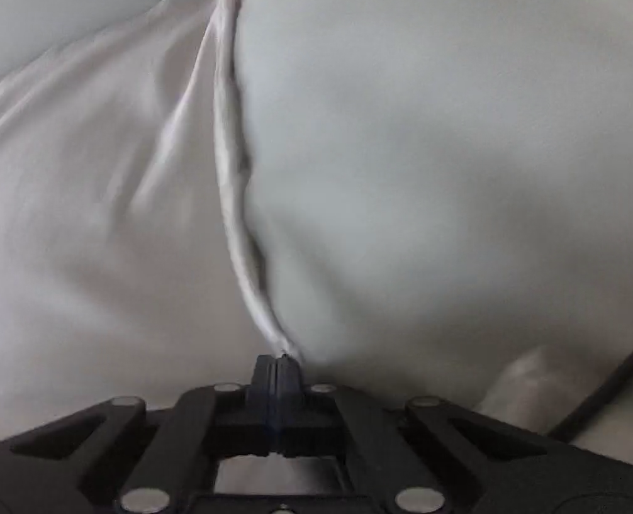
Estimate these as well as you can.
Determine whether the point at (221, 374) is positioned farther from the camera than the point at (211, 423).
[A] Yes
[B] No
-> A
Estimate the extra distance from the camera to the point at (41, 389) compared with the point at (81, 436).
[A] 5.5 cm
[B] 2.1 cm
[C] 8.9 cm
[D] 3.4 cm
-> C
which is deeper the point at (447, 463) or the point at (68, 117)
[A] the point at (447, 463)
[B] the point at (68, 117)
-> B
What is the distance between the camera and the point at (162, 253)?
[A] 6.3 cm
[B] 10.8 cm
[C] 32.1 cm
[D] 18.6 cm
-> D
